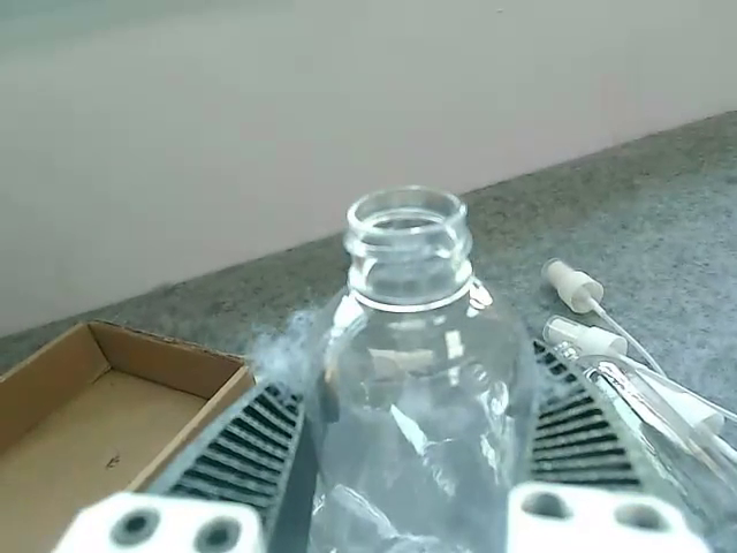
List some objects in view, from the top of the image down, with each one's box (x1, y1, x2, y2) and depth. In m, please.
- white spray nozzle: [542, 259, 603, 313], 0.322 m
- white spray nozzle: [542, 316, 628, 356], 0.278 m
- brown cardboard box: [0, 321, 253, 553], 0.329 m

